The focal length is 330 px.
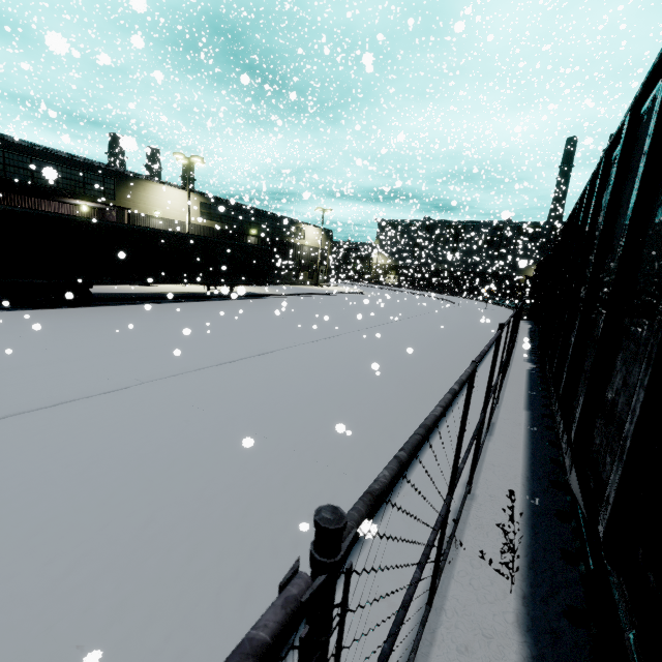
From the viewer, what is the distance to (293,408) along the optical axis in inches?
237

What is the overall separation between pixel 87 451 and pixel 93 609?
230 cm

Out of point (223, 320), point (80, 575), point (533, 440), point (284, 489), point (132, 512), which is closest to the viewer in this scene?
point (80, 575)

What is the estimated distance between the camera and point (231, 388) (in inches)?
263

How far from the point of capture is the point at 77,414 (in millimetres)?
5062

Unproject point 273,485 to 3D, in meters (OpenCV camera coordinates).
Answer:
(-0.68, 1.82, 3.90)

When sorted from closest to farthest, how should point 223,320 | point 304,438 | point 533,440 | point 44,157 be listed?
point 304,438, point 533,440, point 223,320, point 44,157

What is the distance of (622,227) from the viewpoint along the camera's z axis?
2.73 meters

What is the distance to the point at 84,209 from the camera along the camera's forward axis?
71.1 ft

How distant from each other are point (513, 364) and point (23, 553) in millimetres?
12806

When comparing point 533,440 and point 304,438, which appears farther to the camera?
point 533,440

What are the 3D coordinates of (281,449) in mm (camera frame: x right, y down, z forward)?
(-693, 1672, 4672)

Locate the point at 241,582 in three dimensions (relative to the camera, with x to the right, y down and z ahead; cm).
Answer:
(-73, 205, 270)

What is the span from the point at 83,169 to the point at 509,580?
28.8m

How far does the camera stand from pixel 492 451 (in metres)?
5.46

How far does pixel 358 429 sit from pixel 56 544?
12.6 ft

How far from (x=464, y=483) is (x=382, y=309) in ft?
70.6

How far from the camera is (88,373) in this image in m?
7.36

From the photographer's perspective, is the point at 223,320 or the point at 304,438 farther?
the point at 223,320

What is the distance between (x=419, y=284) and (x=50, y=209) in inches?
2766

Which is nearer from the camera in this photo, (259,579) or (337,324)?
(259,579)

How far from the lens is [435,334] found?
15469 mm

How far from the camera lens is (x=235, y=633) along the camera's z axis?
2324mm
